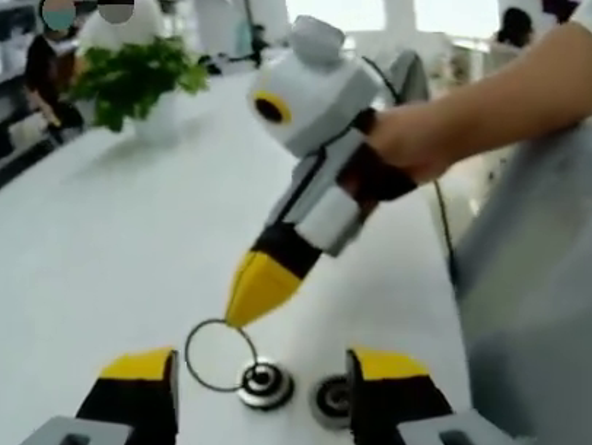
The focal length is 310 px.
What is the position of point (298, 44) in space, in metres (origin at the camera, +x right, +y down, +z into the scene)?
(0.004, -0.107, 0.166)

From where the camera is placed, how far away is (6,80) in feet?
4.070

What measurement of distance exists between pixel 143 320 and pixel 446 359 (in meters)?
0.284

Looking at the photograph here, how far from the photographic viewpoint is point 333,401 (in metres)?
0.186

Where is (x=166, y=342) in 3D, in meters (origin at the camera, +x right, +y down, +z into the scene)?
(-0.116, 0.113, 0.254)

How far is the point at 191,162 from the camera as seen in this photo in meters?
0.595

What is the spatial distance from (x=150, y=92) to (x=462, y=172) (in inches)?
89.03

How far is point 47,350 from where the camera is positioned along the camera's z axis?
231 millimetres

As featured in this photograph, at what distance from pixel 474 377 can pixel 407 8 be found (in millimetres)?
5383

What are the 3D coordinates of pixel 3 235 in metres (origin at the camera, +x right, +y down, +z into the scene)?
(-0.602, 0.039, 0.431)

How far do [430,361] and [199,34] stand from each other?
5.490 meters

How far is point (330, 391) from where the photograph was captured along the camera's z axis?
19.3 centimetres

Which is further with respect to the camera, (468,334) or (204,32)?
(204,32)

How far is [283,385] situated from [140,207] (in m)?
0.387

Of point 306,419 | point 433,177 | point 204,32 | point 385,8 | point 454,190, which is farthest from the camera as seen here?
point 204,32

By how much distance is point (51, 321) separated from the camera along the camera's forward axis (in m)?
0.265

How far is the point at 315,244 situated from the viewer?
16.5 cm

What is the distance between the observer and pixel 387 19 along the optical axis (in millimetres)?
4080

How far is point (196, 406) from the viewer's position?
0.202 m

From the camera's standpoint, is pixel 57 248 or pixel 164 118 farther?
pixel 164 118

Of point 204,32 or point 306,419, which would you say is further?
point 204,32

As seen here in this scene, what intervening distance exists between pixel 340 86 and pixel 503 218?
210mm

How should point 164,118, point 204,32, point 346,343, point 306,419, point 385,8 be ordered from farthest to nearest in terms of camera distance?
point 204,32, point 385,8, point 164,118, point 346,343, point 306,419
